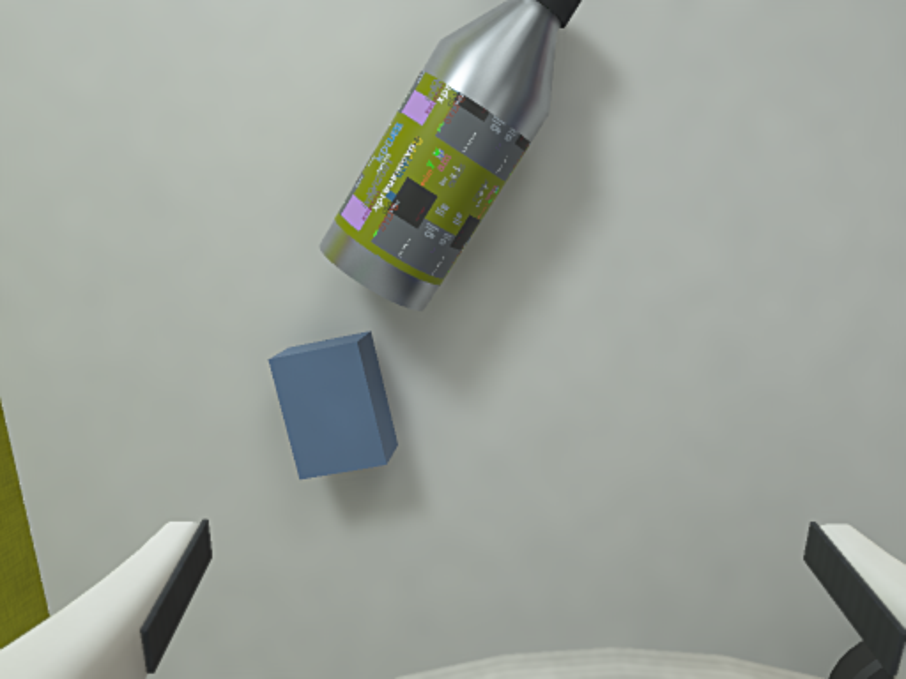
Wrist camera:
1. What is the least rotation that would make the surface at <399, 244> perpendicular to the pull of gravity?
12°
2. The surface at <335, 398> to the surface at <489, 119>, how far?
15.6 centimetres
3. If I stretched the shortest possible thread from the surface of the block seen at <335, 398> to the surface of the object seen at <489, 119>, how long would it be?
3.2 centimetres
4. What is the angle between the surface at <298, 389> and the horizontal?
0°
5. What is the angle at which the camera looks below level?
78°
